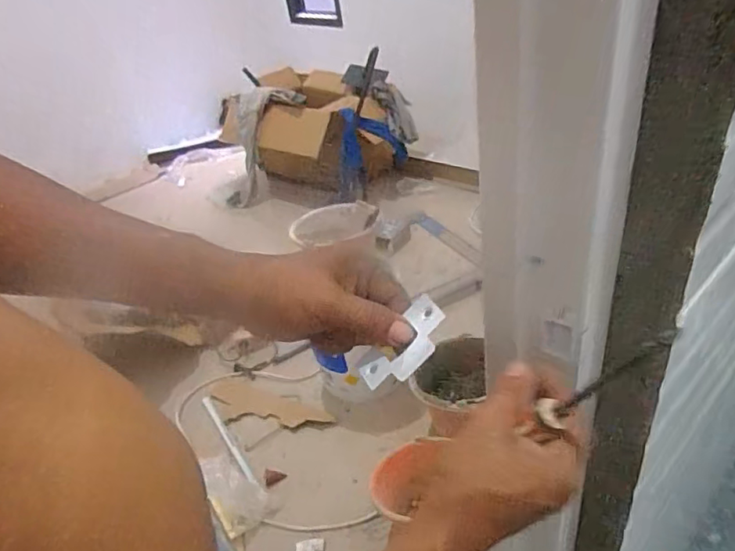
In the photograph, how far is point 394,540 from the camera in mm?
297

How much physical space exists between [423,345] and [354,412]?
1203 mm

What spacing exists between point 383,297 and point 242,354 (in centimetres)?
146.9

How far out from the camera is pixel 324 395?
1572 millimetres

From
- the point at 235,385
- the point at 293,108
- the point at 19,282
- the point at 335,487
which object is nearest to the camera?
the point at 19,282

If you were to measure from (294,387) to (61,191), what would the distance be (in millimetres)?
1299

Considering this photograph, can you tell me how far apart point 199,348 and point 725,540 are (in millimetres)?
1533

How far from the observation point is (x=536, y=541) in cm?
104.6

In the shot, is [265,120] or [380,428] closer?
[380,428]

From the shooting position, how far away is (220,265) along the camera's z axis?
1.208 feet

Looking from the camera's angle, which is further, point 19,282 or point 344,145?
point 344,145

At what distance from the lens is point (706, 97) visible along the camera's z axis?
28.4 centimetres

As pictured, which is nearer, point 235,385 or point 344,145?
point 235,385

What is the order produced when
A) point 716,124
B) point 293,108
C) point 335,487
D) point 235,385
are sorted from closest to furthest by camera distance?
point 716,124 → point 335,487 → point 235,385 → point 293,108

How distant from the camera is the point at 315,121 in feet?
8.029

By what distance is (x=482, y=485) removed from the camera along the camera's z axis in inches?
11.55

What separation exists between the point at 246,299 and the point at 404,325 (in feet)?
0.339

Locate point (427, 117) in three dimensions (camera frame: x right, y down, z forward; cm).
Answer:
(28.8, -70.9, 266.6)

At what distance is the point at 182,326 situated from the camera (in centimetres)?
184.6

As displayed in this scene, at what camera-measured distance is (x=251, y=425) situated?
1.535 m

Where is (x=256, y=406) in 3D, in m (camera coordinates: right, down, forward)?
(-0.318, 0.387, 1.590)

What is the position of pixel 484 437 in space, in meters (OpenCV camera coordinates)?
(0.069, 0.096, 0.311)

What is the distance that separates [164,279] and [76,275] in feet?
0.168
